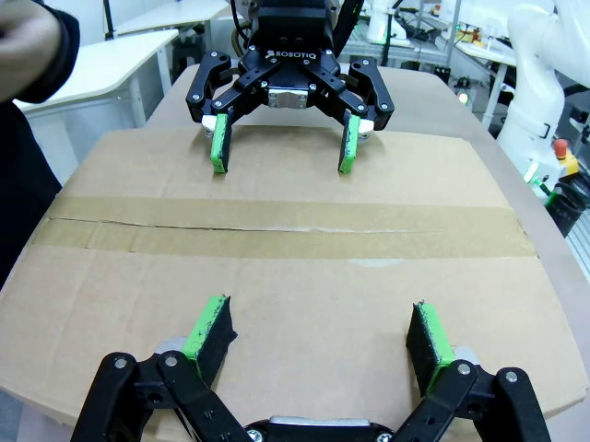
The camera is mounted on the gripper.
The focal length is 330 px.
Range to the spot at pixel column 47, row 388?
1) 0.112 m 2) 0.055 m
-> 1) 0.112 m
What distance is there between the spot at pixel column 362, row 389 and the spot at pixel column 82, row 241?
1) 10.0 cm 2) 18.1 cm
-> 2) 18.1 cm
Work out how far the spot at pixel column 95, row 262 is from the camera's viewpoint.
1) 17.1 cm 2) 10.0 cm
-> 1) 17.1 cm
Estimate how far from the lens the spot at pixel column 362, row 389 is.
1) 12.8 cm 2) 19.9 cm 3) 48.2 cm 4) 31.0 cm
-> 1) 12.8 cm
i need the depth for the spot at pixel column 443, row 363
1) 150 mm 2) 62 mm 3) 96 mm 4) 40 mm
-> 3) 96 mm
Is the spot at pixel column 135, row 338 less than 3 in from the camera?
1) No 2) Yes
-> 1) No
